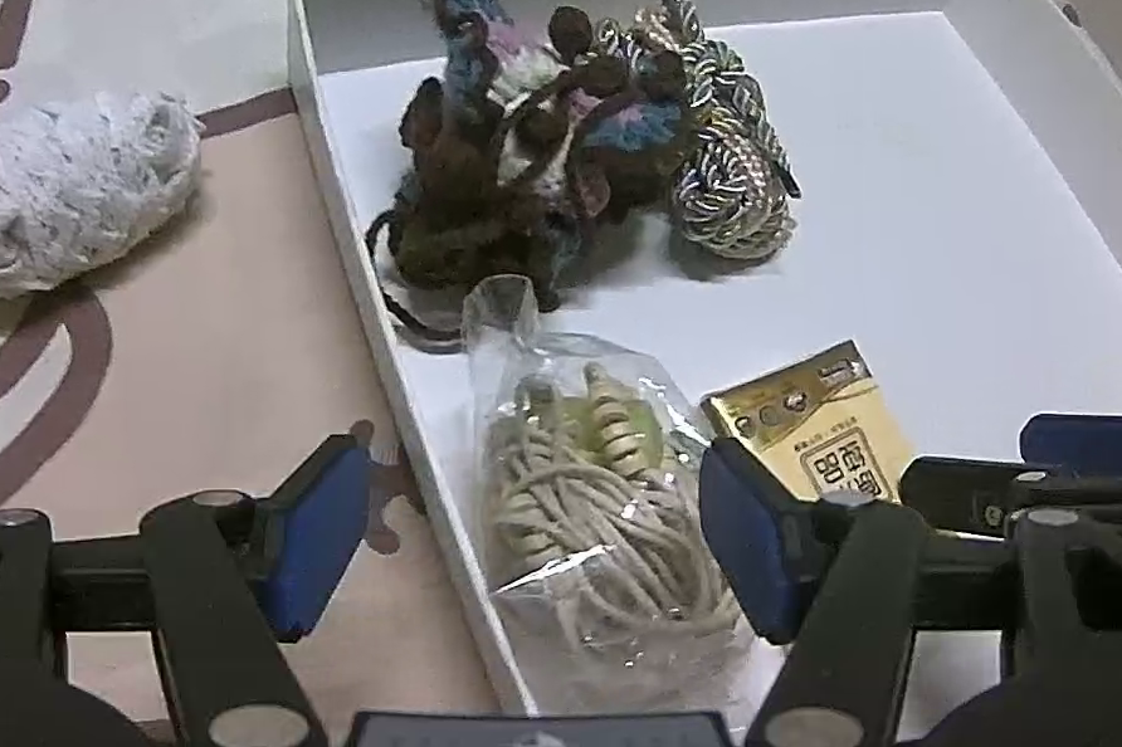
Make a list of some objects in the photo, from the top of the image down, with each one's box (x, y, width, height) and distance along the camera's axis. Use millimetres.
1. clear plastic bag: [464, 275, 294, 438], 179 mm
2. gold packet: [703, 342, 210, 160], 239 mm
3. twisted cord bundle: [487, 416, 250, 229], 181 mm

